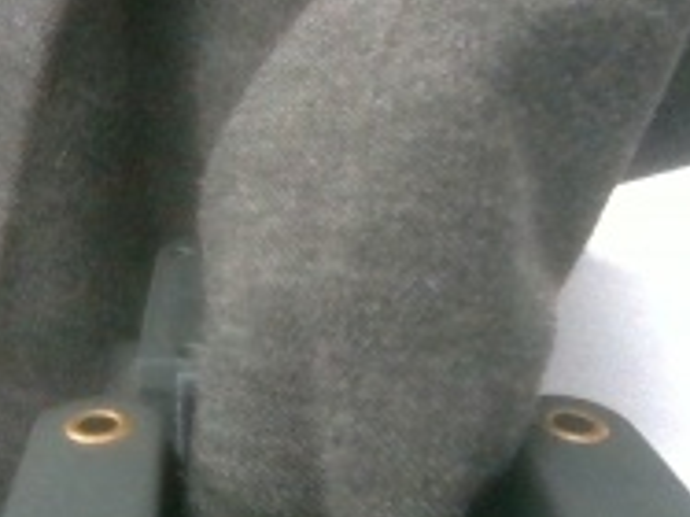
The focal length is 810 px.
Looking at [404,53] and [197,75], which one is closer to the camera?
[404,53]

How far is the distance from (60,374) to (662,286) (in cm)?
15.8

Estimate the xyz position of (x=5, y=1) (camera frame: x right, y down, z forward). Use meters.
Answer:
(-0.039, -0.030, 0.087)

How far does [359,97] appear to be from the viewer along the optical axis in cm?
7.0

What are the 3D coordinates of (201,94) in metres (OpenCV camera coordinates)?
(-0.019, -0.022, 0.104)

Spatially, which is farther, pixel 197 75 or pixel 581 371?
pixel 581 371

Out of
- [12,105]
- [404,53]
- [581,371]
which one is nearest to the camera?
[404,53]

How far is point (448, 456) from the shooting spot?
69 mm

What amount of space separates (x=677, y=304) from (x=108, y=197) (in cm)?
15.4

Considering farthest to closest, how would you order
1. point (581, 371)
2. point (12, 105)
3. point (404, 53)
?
point (581, 371)
point (12, 105)
point (404, 53)

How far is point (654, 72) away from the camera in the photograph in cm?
7.1

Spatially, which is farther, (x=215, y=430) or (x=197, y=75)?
(x=197, y=75)

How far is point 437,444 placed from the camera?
69mm

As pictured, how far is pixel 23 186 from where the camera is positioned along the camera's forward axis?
0.301 ft

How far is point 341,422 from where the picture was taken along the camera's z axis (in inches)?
2.69

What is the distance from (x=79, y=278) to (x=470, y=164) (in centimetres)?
5.9

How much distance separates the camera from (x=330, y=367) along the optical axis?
6.8 centimetres

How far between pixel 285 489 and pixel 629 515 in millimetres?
27

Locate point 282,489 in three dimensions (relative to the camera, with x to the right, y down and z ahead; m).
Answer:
(-0.006, 0.020, 0.070)

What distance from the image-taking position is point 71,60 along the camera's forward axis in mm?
90

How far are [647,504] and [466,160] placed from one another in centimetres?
3.1

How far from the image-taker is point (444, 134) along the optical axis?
2.60 inches

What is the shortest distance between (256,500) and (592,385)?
153 mm
